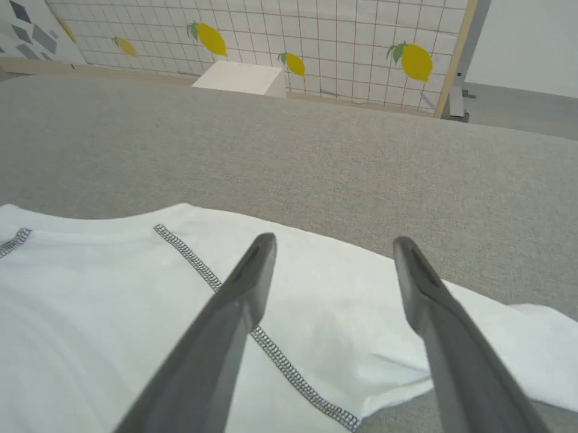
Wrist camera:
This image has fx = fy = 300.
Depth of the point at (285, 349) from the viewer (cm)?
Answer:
20.0 cm.
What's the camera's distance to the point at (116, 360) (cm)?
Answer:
21.2 cm.
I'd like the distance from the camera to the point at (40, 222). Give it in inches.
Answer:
11.1 in.
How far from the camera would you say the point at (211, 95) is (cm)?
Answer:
41.9 cm.
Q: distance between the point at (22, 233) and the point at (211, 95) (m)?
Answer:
0.262 m.
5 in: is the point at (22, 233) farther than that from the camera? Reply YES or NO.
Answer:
YES.
